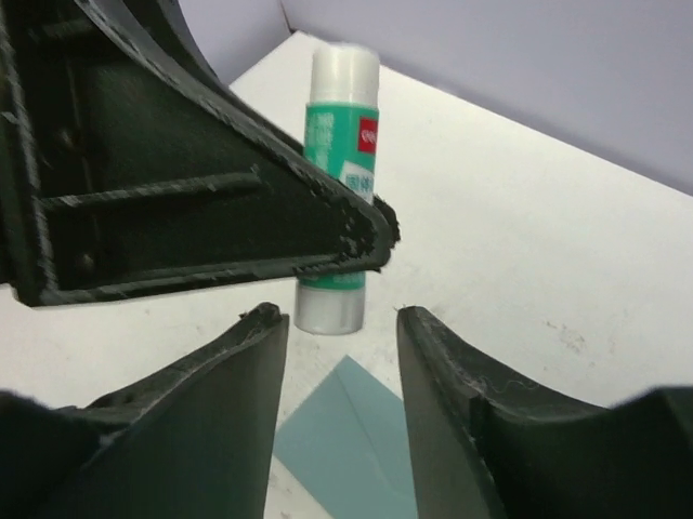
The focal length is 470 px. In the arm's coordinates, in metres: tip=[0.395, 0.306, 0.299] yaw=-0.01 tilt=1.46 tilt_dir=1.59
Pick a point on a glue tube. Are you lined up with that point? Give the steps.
Glue tube: at (341, 112)
Going straight down, the gripper lands at: (340, 316)
Offset right in the image ≈ 0.013 m
Offset up in the image ≈ 0.025 m
Image right, in the arm's axes = (cos(yaw), sin(yaw)) = (cos(-0.01), sin(-0.01)) = (1.000, -0.010)
Image up, in the arm's axes = (-sin(yaw), cos(yaw)) = (0.010, 1.000)
Move = offset right * image right + offset up * image up = 0.013 * (1.000, -0.010) + 0.025 * (0.010, 1.000) = (0.013, 0.025) m
Target = tip + move = (0.395, 0.306) + (0.013, 0.025) = (0.408, 0.331) m
Distance to move = sqrt(0.013^2 + 0.025^2) = 0.028 m
Lined up (within 0.02 m)? 0.028 >= 0.02, so no
